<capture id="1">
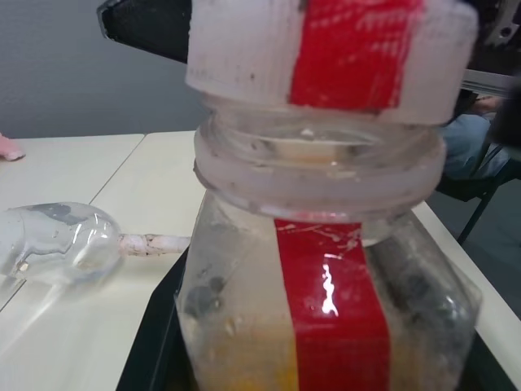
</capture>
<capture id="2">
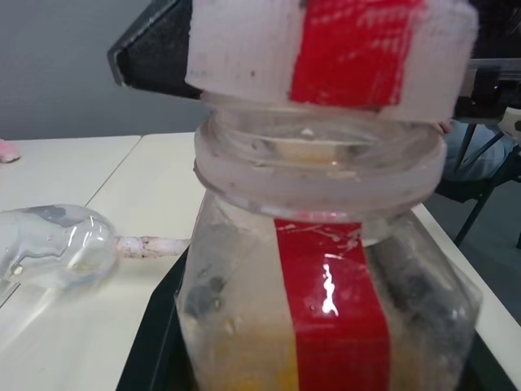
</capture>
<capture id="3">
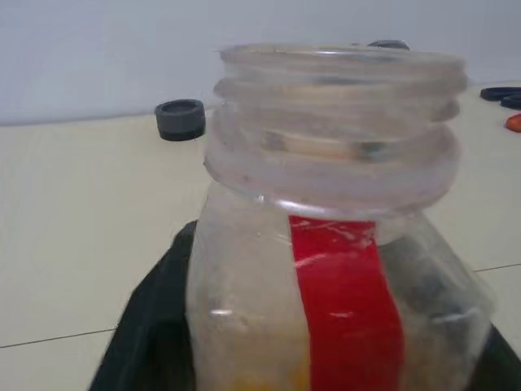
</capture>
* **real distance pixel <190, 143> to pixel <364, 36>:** 11.7 inches
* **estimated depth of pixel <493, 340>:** 2.7 inches
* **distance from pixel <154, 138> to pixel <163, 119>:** 1.4 inches
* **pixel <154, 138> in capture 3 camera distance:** 16.3 inches
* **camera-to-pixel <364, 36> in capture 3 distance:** 17.9 inches
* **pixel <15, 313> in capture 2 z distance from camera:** 9.3 inches
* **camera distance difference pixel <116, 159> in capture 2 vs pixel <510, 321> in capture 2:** 10.0 inches
